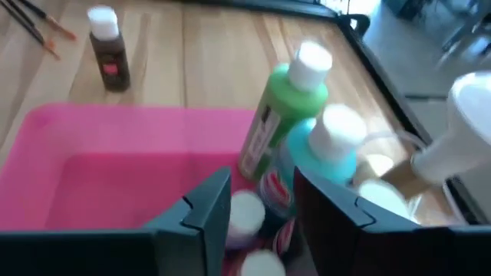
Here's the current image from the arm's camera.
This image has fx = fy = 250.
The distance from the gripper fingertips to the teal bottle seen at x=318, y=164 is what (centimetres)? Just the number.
5.4
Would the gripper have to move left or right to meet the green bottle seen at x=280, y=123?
right
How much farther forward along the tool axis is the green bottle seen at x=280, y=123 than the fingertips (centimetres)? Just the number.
9.5
